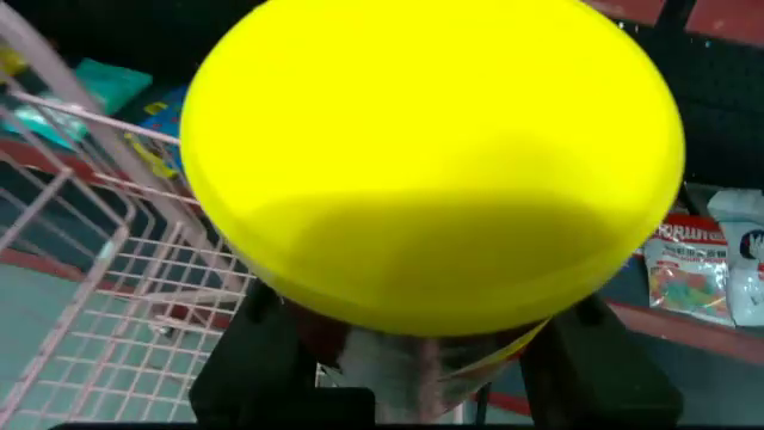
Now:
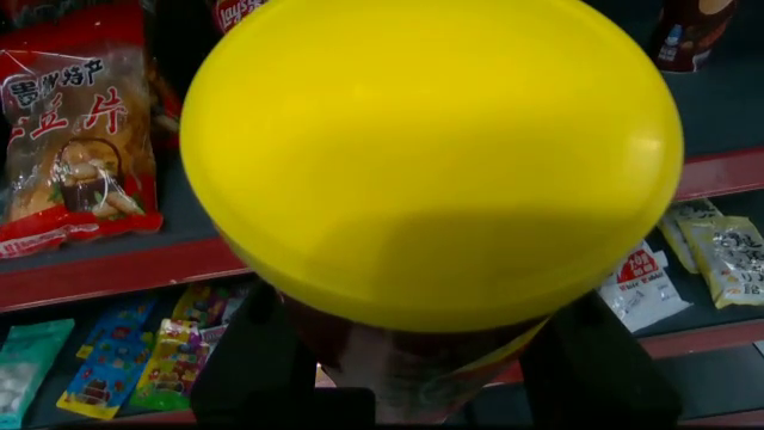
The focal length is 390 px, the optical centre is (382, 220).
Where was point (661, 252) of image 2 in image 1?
out of view
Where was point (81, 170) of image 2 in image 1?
out of view
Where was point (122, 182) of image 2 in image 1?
out of view
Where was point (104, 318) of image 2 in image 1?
[175, 97]
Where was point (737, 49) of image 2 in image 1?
out of view
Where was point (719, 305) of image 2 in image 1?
out of view
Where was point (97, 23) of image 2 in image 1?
out of view
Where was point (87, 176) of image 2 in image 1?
out of view
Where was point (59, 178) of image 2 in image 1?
out of view
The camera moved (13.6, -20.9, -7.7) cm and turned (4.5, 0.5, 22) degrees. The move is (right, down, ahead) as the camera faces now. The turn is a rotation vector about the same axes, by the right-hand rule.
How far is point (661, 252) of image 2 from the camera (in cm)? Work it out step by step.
Same point in image 1: out of view, so can't triangulate
Estimated depth: about 70.3 cm
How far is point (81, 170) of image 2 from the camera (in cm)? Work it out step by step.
Same point in image 1: out of view, so can't triangulate
Estimated depth: about 36.5 cm
